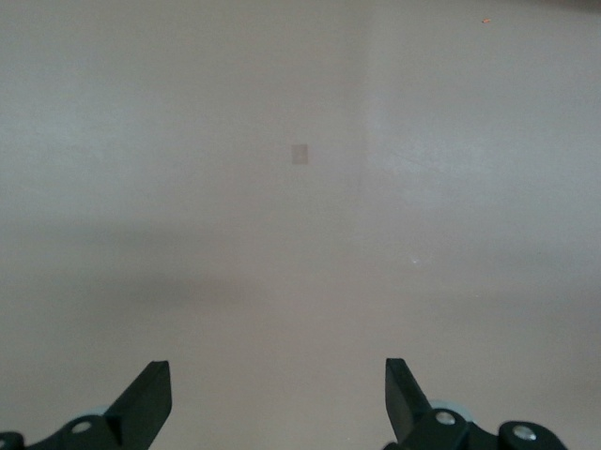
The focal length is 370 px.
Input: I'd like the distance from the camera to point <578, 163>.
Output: 22.0 inches
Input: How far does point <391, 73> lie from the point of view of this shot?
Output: 20.8 inches
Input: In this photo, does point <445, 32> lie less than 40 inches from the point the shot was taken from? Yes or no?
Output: yes
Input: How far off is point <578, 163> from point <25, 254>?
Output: 33.7 inches
